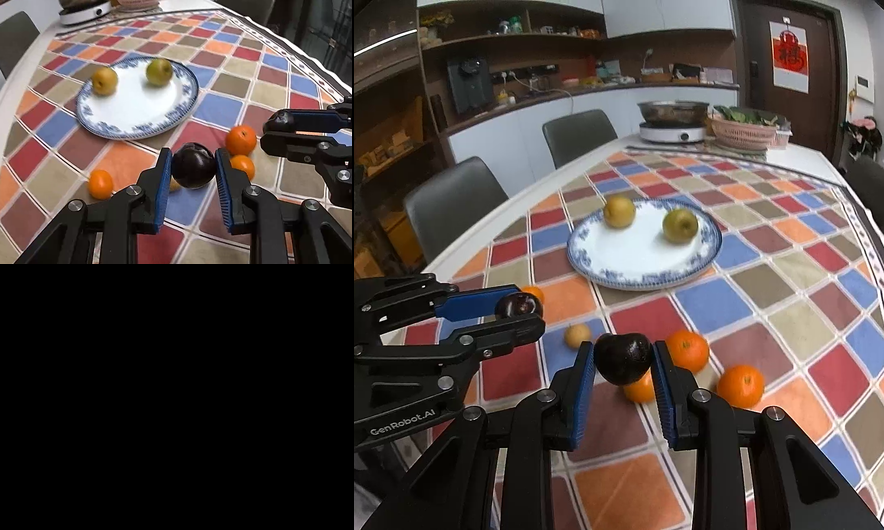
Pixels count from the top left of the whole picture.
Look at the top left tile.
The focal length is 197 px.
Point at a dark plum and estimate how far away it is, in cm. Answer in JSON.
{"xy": [194, 164], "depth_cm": 10.6}
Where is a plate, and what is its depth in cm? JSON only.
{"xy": [186, 92], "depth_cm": 33.1}
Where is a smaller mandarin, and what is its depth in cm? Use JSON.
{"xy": [101, 183], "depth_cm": 18.6}
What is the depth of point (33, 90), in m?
0.343
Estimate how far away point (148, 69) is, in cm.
33.2
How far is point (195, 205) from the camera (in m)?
0.198
